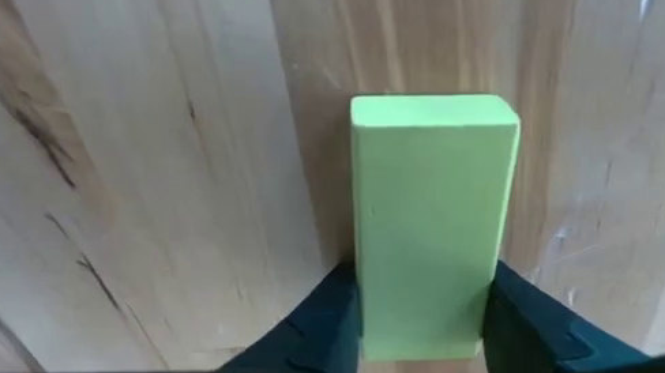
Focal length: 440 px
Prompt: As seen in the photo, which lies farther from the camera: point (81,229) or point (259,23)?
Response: Point (81,229).

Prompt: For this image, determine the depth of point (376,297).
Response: 9.4 cm.

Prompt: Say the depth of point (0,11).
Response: 8.3 cm.

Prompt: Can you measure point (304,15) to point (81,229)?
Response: 7.1 cm.

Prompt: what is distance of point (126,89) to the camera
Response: 8.9 cm.

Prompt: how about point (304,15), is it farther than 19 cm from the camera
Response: Nope.

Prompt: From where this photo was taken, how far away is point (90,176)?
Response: 9.9 cm.

